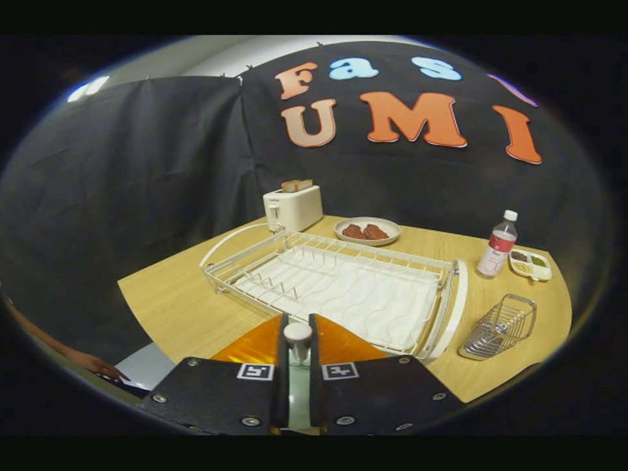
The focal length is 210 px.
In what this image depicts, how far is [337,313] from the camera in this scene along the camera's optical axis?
346mm

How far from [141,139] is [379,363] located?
3.596ft

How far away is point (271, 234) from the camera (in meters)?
0.719

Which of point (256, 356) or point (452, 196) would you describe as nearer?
point (256, 356)

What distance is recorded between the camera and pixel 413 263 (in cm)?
47.8

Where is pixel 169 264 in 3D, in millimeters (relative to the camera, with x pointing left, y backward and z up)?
(437, -538, -98)

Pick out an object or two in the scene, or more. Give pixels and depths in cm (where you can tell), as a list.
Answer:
- white wire dish rack (339,288)
- small wire basket (499,327)
- spoon (297,335)
- bottle (497,245)
- white toaster (293,208): 64.7 cm
- small divided dish (529,263)

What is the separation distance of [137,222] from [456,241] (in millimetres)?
1250

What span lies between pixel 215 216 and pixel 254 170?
1.141ft

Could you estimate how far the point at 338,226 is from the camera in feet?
2.259

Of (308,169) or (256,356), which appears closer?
(256,356)

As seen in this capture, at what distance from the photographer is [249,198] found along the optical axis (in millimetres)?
1085

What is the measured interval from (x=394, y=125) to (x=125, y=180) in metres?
1.094

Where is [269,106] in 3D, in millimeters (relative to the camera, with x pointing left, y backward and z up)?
(197, -850, 723)

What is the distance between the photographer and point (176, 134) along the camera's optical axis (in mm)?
745

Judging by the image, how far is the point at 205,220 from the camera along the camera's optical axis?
1.006 metres

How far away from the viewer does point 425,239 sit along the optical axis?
60.1 centimetres

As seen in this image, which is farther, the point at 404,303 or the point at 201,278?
the point at 201,278
